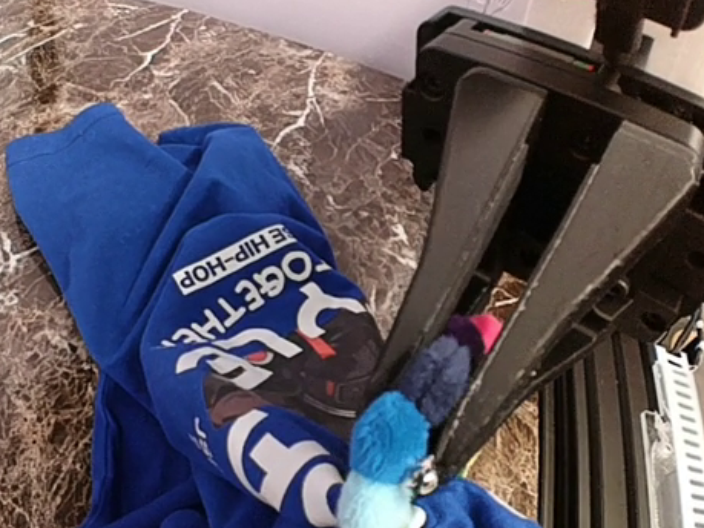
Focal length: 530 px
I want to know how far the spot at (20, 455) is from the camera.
~7.9 inches
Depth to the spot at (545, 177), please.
~4.7 inches
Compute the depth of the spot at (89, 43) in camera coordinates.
~17.5 inches
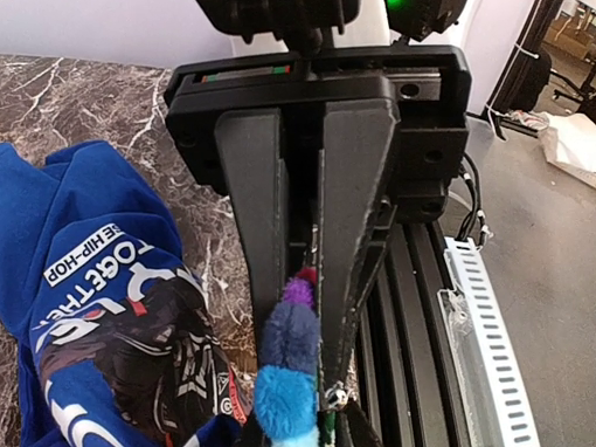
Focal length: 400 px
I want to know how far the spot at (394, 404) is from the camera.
~10.6 inches
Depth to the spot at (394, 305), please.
~13.4 inches
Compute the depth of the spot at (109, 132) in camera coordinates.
~16.0 inches
